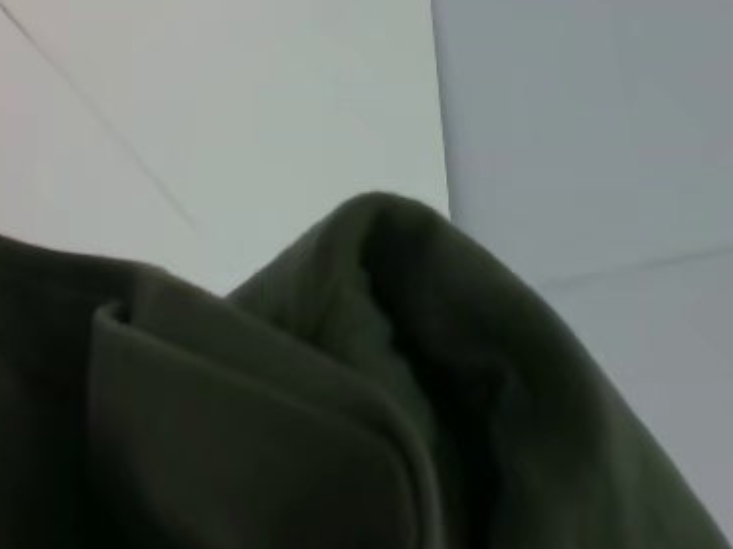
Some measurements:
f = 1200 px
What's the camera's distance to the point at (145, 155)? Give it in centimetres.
42.3 cm from the camera.
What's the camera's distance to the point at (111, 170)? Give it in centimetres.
39.5 cm from the camera.
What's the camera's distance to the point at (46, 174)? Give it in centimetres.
35.5 cm from the camera.
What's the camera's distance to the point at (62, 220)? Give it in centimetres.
35.8 cm from the camera.
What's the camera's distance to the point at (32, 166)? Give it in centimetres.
34.8 cm from the camera.
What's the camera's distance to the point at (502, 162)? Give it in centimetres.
93.5 cm from the camera.
